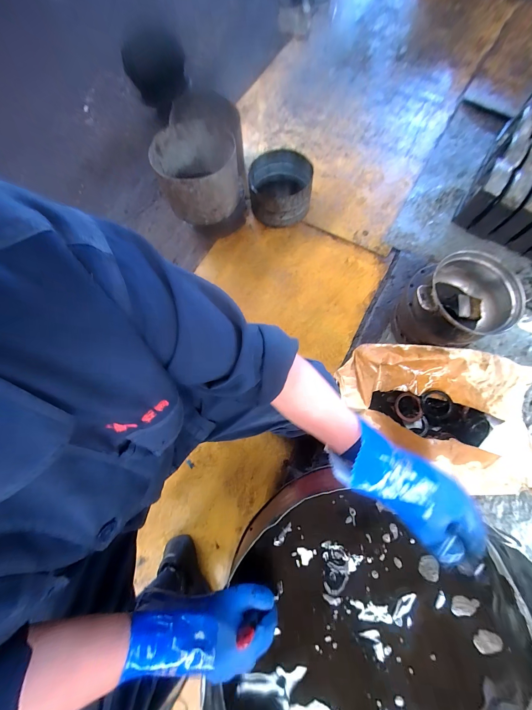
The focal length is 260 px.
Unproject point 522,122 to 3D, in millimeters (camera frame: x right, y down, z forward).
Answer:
(922, -832, 931)

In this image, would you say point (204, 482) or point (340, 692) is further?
point (204, 482)

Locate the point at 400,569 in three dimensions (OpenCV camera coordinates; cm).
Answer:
(25.3, 40.3, 48.9)

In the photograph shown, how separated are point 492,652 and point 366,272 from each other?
98.6 cm

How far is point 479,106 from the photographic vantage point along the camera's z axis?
112.6 centimetres

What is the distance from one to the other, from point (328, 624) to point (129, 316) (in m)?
0.619

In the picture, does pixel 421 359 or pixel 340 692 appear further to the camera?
pixel 421 359

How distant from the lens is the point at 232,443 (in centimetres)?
85.0

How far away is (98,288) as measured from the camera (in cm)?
16.3

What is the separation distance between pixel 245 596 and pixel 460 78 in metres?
2.081

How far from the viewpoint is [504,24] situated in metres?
1.275

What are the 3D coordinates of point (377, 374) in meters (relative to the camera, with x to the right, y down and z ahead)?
(0.316, 0.055, 0.736)

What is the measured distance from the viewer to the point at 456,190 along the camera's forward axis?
1063 mm

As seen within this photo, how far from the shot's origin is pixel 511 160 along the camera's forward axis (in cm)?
89.5

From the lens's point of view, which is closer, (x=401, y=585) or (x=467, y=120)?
(x=401, y=585)

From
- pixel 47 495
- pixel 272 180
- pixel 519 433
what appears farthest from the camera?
pixel 272 180

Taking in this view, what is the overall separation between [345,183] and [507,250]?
26.50 inches

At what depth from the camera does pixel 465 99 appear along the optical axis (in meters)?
1.127

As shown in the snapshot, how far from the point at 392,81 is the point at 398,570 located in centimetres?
189.9

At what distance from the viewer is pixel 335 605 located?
18.65 inches

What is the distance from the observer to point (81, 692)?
27.2cm

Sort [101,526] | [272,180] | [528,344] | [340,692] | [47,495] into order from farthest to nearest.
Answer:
[272,180] > [528,344] > [340,692] > [101,526] > [47,495]

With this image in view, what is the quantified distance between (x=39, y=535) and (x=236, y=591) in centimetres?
31.5
